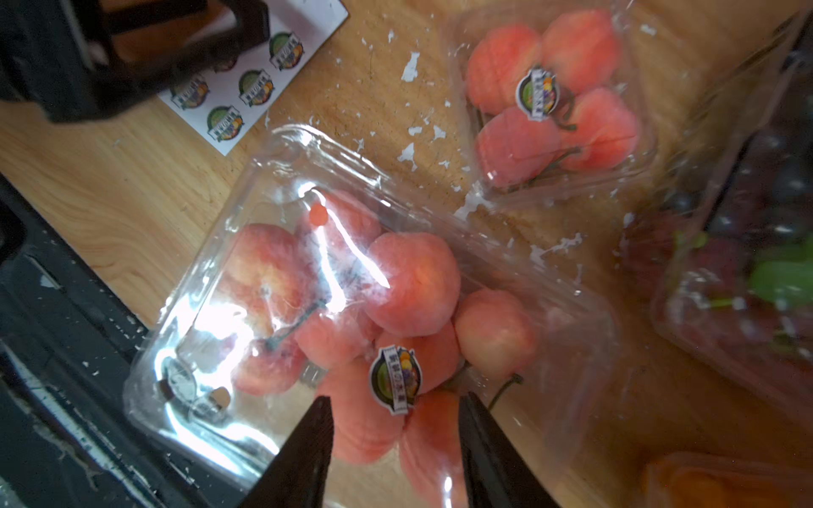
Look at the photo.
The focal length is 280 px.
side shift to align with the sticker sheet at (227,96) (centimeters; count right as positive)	-11.4
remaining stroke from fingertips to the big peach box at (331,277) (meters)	0.035
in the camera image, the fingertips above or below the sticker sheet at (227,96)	below
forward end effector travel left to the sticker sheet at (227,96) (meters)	0.145
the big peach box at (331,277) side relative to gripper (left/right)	left
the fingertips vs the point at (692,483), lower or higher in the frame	higher
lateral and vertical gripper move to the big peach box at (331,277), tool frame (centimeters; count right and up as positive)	[-2.8, 2.6]
